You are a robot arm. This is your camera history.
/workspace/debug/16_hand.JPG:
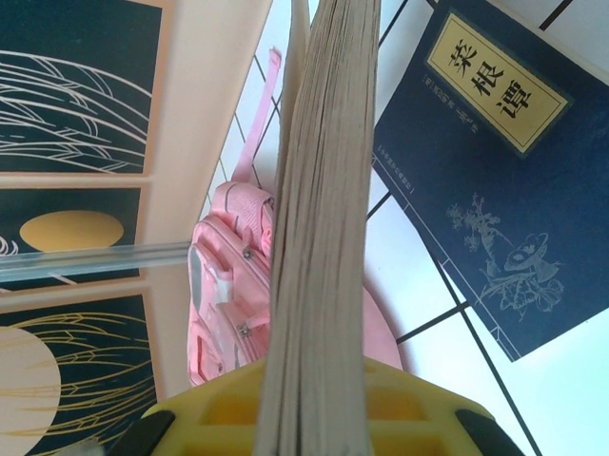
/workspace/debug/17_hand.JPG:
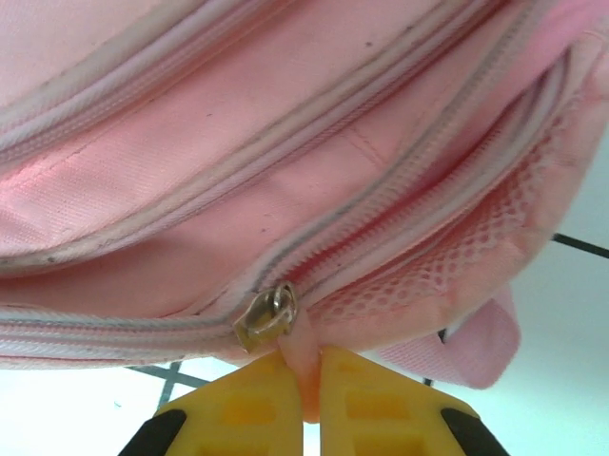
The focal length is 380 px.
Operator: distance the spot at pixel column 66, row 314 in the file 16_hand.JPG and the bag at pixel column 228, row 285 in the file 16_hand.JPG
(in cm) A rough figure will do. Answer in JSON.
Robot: {"estimate_cm": 55}
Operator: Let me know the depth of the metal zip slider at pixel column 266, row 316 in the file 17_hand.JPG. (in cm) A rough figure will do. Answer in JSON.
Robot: {"estimate_cm": 10}
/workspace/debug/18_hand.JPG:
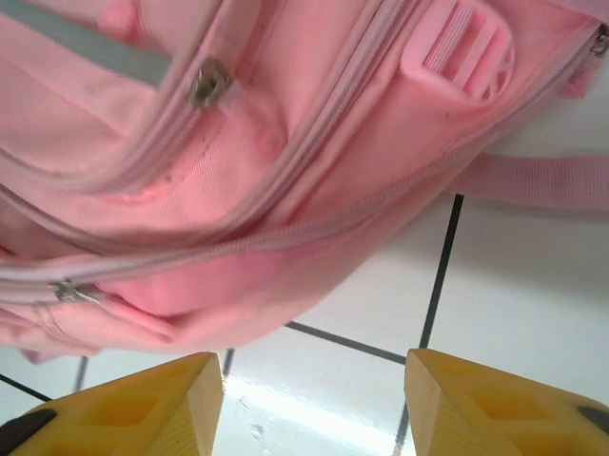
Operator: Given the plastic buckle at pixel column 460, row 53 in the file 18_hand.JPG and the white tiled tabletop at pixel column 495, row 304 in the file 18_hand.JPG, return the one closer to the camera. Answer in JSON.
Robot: {"estimate": "plastic buckle"}
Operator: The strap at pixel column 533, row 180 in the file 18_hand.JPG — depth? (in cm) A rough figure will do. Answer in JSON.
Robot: {"estimate_cm": 17}
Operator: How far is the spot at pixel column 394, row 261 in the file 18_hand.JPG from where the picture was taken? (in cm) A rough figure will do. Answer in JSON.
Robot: {"estimate_cm": 19}
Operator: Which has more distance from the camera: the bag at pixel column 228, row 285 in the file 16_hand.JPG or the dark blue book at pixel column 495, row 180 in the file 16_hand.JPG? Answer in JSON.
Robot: {"estimate": "bag"}
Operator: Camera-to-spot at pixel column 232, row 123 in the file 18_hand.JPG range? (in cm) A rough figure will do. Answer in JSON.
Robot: {"estimate_cm": 13}
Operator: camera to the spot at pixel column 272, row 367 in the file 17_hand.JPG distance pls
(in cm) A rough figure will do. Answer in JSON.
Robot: {"estimate_cm": 8}
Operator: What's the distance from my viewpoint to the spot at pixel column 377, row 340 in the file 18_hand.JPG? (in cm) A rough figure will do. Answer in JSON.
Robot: {"estimate_cm": 19}
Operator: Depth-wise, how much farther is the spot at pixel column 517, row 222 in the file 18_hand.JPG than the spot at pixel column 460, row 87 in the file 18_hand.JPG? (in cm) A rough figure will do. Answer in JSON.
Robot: {"estimate_cm": 4}
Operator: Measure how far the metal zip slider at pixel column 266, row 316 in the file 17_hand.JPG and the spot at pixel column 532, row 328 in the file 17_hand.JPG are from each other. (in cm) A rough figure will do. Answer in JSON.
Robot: {"estimate_cm": 12}
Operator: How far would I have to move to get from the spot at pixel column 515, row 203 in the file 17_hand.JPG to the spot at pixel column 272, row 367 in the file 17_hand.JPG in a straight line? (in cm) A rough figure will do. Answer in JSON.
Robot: {"estimate_cm": 9}
